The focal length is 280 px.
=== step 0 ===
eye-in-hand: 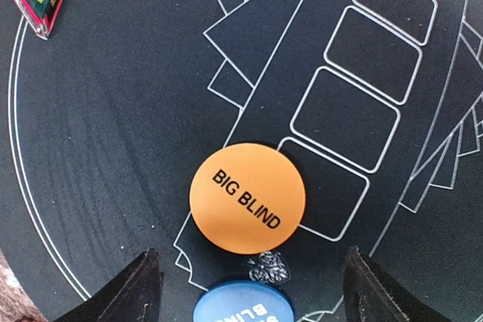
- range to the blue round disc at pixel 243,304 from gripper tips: 3.7 cm
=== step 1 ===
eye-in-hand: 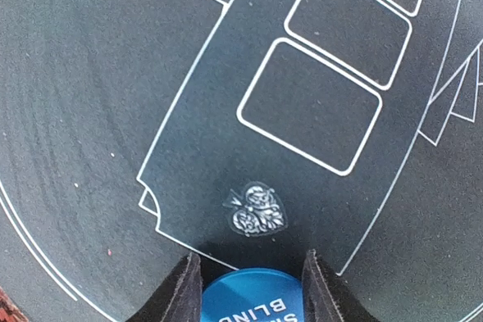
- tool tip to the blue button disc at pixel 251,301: 1.3 cm
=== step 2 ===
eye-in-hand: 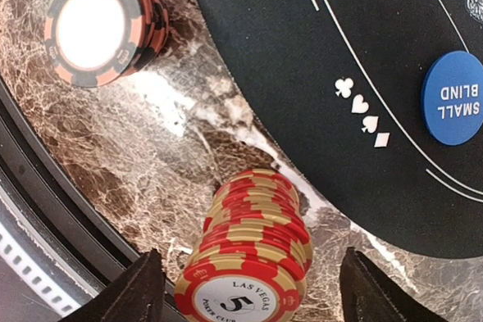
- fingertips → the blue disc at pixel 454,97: 12.3 cm
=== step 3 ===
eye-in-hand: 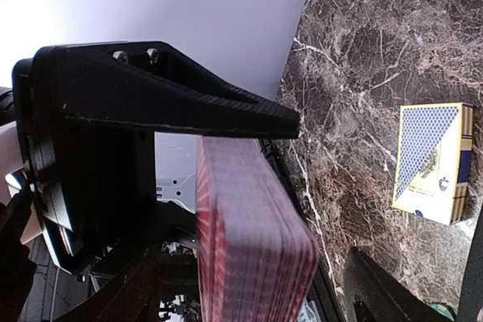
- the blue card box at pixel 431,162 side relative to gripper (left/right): Right
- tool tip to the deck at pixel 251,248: 6.1 cm
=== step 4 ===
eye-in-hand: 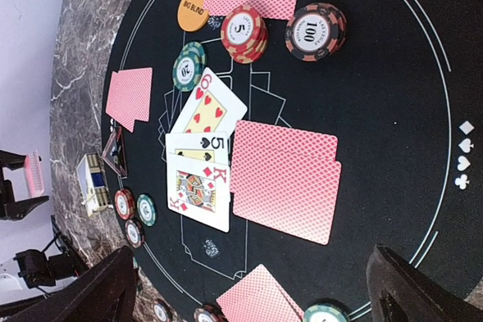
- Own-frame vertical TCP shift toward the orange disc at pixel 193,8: Up
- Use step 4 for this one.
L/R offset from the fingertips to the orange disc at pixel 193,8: Left: 5.9 cm
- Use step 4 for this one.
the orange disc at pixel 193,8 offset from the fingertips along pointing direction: 22.4 cm
